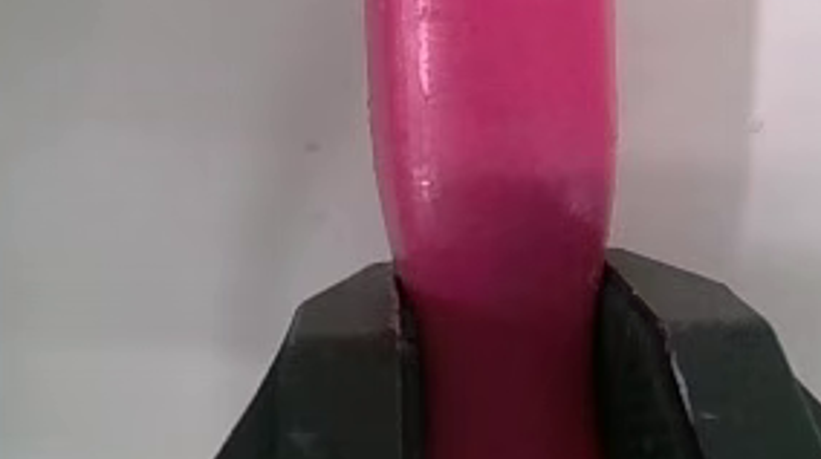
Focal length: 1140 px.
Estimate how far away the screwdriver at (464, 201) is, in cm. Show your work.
Physical span ≈ 1.8 cm
Endpoints: (383, 204), (612, 196)
Span in pixels = √((612 - 383)² + (204 - 196)²) = 229 px
Depth = focal length · physical span / span in pixels = 1140 · 1.8 / 229 = 9.0 cm
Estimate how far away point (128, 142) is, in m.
0.115
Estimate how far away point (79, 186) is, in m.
0.116
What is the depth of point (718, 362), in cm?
7.4
